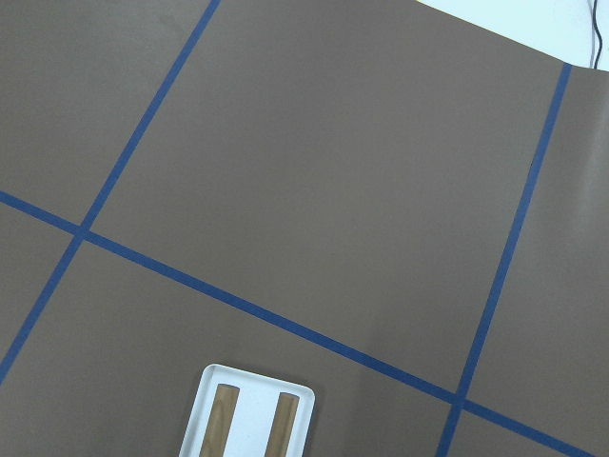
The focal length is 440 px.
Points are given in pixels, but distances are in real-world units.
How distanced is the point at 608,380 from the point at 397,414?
21.1 centimetres

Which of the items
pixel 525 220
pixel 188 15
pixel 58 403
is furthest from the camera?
pixel 188 15

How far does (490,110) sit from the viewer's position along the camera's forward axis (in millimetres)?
487

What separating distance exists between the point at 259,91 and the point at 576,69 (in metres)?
0.363

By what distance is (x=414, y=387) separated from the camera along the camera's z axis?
417 mm

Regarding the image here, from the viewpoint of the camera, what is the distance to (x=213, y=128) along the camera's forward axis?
46.6 cm

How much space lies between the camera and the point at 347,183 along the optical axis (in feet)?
1.507

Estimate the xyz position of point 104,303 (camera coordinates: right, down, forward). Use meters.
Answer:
(-0.190, 0.068, 0.419)

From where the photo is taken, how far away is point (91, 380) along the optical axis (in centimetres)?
40.4

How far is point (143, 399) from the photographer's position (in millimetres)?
402

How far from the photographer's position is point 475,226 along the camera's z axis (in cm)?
45.6

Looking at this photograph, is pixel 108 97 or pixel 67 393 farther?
pixel 108 97

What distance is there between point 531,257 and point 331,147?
0.768 feet

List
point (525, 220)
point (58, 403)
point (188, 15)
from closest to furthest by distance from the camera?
point (58, 403) → point (525, 220) → point (188, 15)

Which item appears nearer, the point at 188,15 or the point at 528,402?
the point at 528,402

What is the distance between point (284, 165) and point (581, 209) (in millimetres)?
317

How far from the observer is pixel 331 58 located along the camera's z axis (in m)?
0.492

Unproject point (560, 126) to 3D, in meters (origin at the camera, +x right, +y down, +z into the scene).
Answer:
(0.282, -0.116, 0.487)

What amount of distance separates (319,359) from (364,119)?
25.4 cm

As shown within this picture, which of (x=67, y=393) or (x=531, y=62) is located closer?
(x=67, y=393)

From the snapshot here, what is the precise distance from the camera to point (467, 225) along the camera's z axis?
0.455 m

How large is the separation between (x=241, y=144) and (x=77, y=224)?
180 millimetres

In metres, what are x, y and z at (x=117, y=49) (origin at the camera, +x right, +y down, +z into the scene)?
(-0.204, -0.197, 0.481)
